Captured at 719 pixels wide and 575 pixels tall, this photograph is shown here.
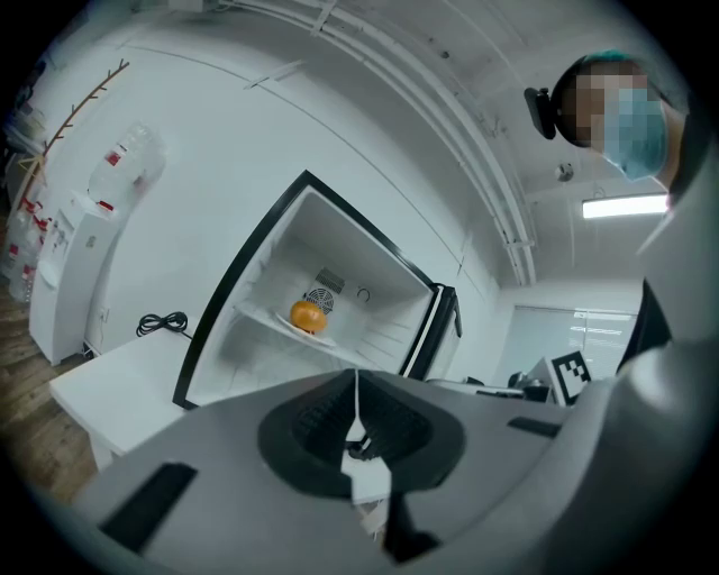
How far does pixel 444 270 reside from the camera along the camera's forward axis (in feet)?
4.812

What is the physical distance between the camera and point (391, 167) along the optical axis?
1.191m

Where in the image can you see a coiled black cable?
(163, 323)

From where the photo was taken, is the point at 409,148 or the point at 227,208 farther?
the point at 409,148

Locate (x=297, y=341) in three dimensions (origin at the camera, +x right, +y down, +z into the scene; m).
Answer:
(-0.176, 0.162, 0.460)

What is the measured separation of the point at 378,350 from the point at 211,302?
0.396m

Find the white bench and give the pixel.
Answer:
[123,377]

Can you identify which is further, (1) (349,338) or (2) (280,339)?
(1) (349,338)

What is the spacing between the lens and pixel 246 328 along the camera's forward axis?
39.3 cm

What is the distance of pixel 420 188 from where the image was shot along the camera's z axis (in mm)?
1342

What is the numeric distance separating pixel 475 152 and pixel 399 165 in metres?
0.750

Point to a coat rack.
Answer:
[66, 122]

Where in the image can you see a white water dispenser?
(80, 257)

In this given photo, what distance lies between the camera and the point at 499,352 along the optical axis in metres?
2.077

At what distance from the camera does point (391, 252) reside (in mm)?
348

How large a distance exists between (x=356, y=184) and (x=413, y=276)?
93.6cm

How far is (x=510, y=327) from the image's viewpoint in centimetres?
209.2

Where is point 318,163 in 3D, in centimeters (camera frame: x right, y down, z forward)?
(-24.7, -76.8, 90.9)

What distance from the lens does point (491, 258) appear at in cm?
205.9

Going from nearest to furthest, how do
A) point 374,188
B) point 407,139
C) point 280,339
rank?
point 280,339, point 374,188, point 407,139

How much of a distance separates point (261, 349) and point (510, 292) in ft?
11.297
